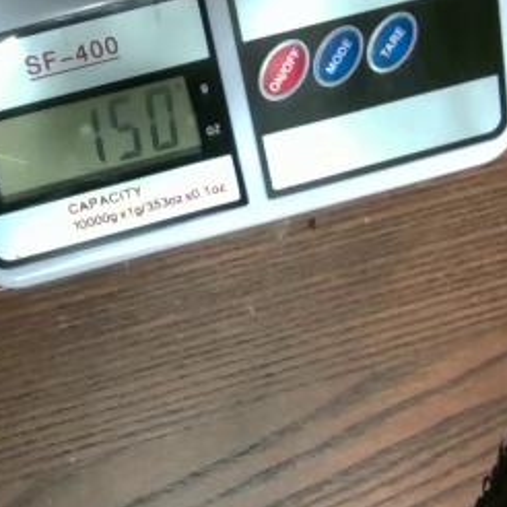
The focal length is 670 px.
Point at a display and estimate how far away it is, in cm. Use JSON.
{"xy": [71, 143], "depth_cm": 16.5}
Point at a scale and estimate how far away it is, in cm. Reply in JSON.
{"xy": [205, 42], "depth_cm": 16.2}
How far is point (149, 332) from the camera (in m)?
0.194
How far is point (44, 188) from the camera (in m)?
0.167
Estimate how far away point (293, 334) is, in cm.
19.9
